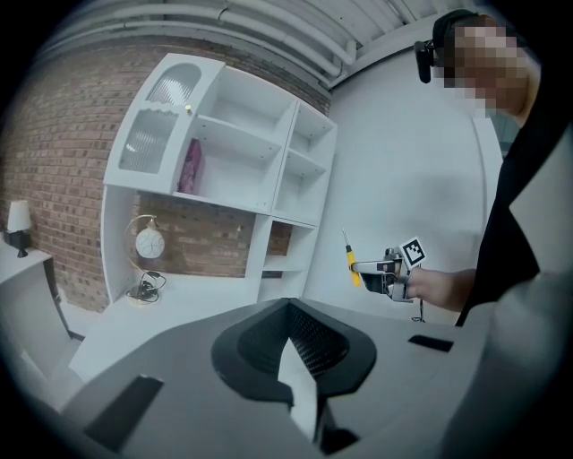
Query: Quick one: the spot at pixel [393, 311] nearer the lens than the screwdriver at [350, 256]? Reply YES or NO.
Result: NO
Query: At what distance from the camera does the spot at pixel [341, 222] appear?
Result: I'd say 33.0 inches.
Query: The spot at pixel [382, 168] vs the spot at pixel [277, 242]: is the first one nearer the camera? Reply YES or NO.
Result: YES
